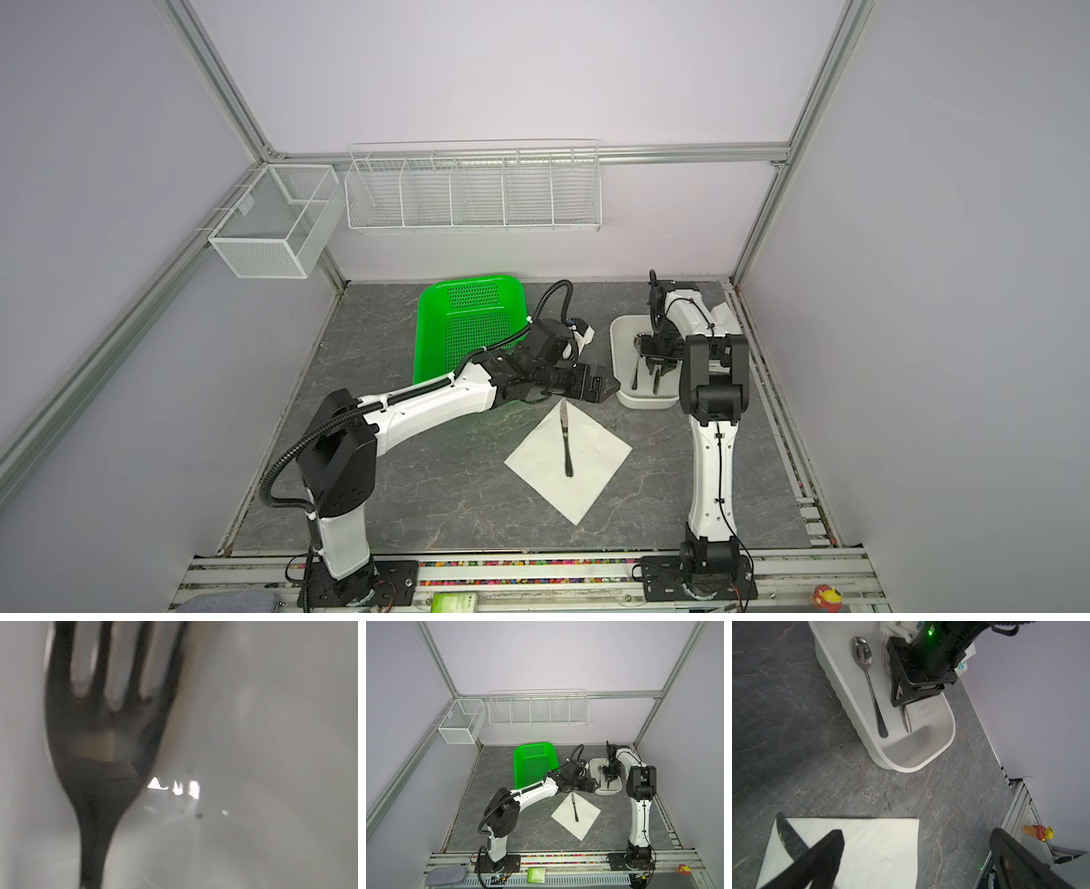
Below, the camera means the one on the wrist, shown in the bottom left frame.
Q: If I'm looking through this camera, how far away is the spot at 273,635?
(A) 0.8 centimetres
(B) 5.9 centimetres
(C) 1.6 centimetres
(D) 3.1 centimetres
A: B
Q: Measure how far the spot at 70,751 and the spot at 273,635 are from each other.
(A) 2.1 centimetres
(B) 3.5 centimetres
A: B
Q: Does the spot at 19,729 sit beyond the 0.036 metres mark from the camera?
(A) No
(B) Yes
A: B
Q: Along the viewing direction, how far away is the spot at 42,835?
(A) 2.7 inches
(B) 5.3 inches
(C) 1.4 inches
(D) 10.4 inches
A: A
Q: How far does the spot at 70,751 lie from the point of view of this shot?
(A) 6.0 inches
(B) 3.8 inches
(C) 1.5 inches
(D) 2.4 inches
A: D
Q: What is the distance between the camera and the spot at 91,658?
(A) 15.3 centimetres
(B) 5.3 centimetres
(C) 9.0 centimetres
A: B
